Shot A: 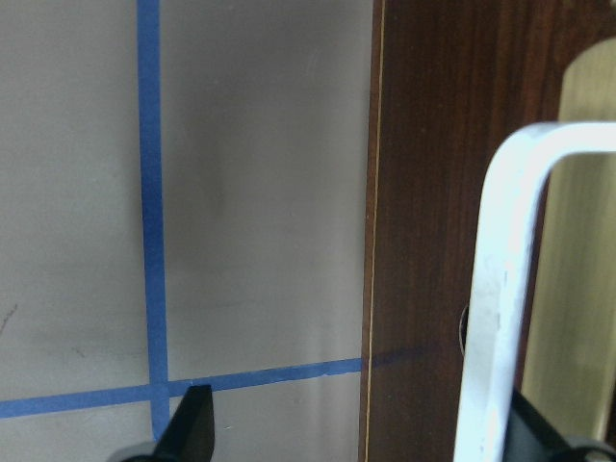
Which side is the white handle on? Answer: Right.
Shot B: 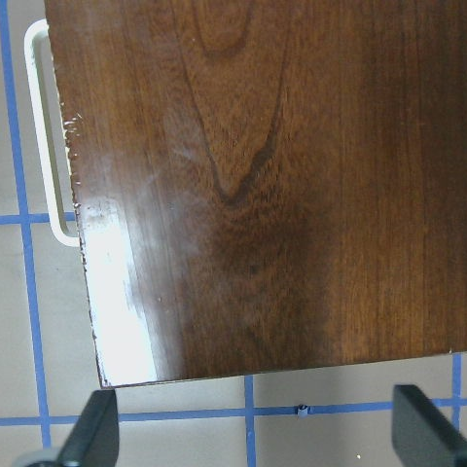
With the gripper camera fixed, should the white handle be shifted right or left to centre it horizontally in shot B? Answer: Right.
